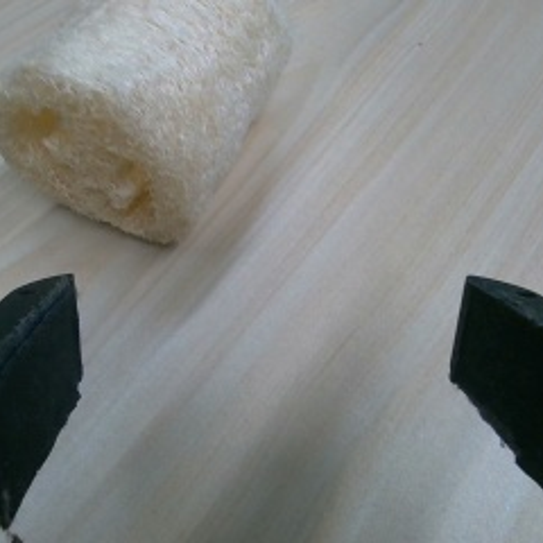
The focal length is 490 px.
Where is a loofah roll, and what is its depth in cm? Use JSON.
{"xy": [118, 114], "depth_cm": 11.0}
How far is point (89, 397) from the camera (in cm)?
13.6
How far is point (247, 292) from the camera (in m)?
0.152
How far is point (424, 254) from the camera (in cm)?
15.9
